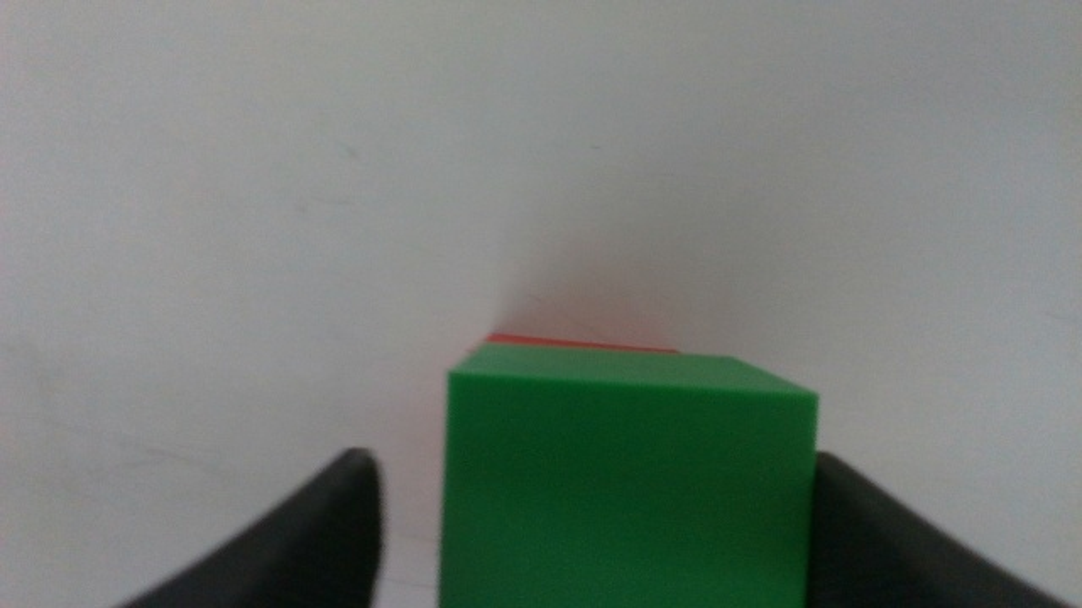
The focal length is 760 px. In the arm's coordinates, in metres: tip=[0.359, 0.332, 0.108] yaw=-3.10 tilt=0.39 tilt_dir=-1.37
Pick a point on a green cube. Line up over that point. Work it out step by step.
Green cube: at (633, 455)
Where the gripper would land: (583, 505)
Error right in the image ≈ 0.007 m
Error up in the image ≈ 0.008 m
Image right, in the arm's axes = (cos(yaw), sin(yaw)) = (cos(-3.10), sin(-3.10)) = (-0.999, -0.042)
Image up, in the arm's axes = (-sin(yaw), cos(yaw)) = (0.042, -0.999)
Move = error right × image right + error up × image up = 0.007 × (-0.999, -0.042) + 0.008 × (0.042, -0.999) = (-0.007, -0.008) m
New position = tip + move = (0.359, 0.332) + (-0.007, -0.008) = (0.352, 0.324) m
Length of the move = √((-0.007)² + (-0.008)²) = 0.011 m
Lined up before the move (within 0.02 m)? 0.011 < 0.02, so yes
